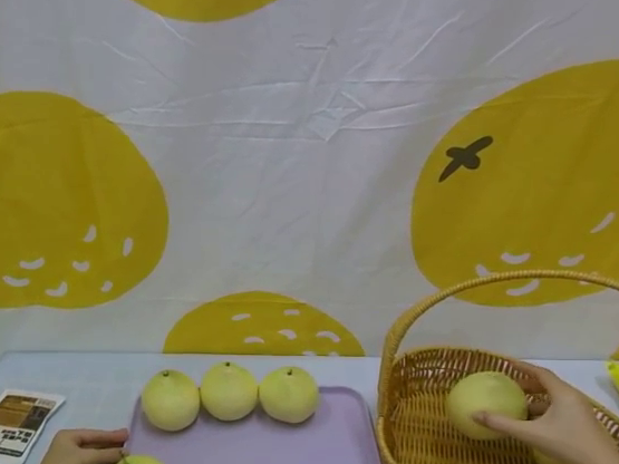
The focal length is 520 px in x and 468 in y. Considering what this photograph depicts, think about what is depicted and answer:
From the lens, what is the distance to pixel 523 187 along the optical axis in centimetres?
64.5

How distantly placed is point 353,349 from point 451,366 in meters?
0.13

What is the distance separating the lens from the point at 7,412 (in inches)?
24.15

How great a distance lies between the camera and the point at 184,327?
0.74 metres

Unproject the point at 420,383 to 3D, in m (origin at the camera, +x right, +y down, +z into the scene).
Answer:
(0.146, 0.224, 0.695)

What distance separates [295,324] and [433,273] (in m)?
0.20

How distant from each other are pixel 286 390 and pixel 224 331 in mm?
172

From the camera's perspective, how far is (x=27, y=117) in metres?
0.54

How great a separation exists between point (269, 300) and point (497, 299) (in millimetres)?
297

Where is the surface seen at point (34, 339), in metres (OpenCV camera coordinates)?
(-0.420, 0.181, 0.723)

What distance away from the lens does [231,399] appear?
24.57 inches

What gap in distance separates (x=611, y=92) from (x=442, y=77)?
17.6 centimetres

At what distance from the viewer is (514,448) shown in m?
0.63

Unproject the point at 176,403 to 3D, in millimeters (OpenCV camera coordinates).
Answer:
(-161, 233, 595)

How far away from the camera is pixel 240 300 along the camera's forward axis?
2.348ft

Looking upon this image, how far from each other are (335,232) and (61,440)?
426mm

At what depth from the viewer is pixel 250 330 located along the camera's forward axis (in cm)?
74.0

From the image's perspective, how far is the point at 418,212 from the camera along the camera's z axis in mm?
647
